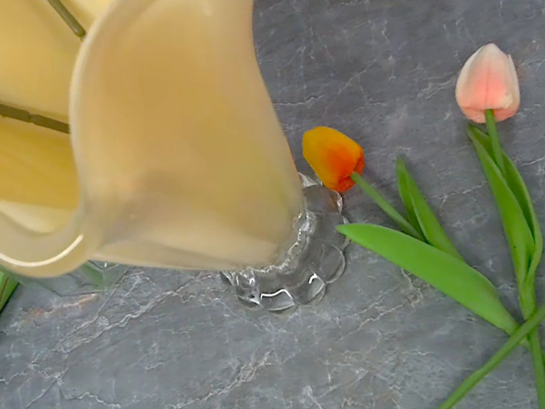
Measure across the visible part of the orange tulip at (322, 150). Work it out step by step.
Physical size ≈ 3.9 cm
Endpoints: (303, 138), (353, 172)
Size in pixels = √((353 - 303)² + (172 - 138)²) = 60 px
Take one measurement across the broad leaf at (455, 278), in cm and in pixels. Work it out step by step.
Physical size ≈ 8.7 cm
Endpoints: (363, 224), (506, 309)
Size in pixels = √((506 - 363)² + (309 - 224)²) = 166 px
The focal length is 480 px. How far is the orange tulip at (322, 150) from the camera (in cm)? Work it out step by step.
Depth = focal length · physical size / size in pixels = 480 · 3.9 / 60 = 31.2 cm
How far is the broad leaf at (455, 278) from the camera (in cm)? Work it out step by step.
Depth = focal length · physical size / size in pixels = 480 · 8.7 / 166 = 25.2 cm
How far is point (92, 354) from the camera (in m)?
0.345
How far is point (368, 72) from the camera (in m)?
0.346
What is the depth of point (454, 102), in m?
0.316
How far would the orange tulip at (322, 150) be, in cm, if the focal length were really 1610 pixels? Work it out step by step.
Depth = focal length · physical size / size in pixels = 1610 · 3.9 / 60 = 104.7 cm
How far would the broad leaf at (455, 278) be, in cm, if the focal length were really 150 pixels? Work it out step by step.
Depth = focal length · physical size / size in pixels = 150 · 8.7 / 166 = 7.9 cm
